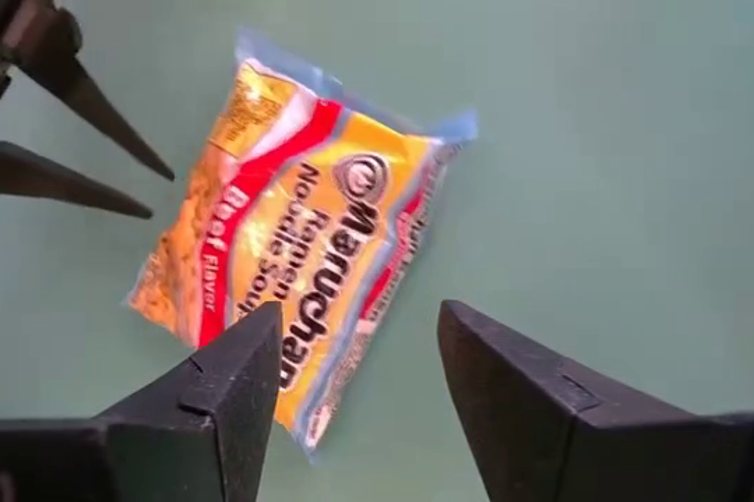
To reach the packet at pixel (298,229), the hand has to go left.
The gripper's remaining advance to be level with the packet at pixel (298,229) is 81 mm.
